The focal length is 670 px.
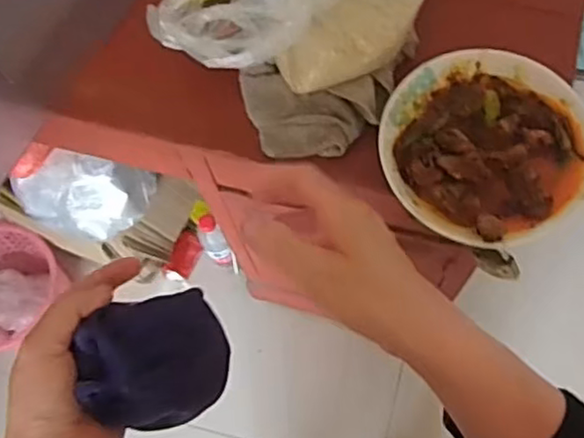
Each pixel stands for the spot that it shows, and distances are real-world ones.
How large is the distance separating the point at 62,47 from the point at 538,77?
475 millimetres

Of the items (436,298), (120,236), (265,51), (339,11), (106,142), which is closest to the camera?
(436,298)

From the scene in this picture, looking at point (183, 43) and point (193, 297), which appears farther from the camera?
point (183, 43)

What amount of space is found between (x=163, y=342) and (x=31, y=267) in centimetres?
118.9

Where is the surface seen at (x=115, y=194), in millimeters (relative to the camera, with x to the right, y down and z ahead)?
(-288, -40, 1114)

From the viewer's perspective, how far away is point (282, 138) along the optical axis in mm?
661

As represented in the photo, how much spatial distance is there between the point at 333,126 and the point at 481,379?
348 mm

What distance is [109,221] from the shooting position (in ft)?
3.71

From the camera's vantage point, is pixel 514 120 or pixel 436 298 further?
pixel 514 120

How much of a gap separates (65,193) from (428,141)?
27.67 inches

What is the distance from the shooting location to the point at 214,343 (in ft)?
1.40

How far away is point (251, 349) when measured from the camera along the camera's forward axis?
1430 mm

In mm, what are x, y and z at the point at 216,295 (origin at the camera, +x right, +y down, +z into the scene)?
(-158, 162, 1420)

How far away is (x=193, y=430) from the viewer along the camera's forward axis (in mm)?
1388

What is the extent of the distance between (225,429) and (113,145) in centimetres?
82.2

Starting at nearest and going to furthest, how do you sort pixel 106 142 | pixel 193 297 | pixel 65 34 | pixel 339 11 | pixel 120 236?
pixel 193 297 → pixel 339 11 → pixel 65 34 → pixel 106 142 → pixel 120 236

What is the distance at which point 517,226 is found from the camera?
59.4cm

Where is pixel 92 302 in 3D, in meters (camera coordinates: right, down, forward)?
(-0.118, 0.050, 0.406)

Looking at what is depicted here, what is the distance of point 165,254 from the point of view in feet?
4.27

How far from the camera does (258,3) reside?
0.57m

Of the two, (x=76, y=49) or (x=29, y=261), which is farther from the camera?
(x=29, y=261)

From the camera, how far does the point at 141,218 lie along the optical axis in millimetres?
1207

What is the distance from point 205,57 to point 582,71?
1.41 metres
